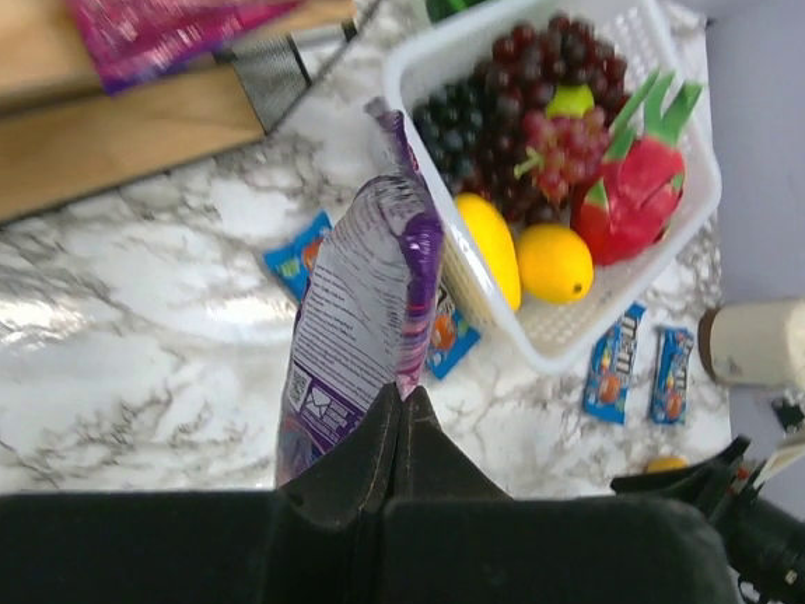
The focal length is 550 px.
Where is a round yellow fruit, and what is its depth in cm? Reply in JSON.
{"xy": [553, 254], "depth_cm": 46.2}
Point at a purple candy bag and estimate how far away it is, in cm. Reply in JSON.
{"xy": [366, 313], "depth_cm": 14.4}
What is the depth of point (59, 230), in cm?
33.7
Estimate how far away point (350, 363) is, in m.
0.152
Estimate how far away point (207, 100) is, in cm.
37.5
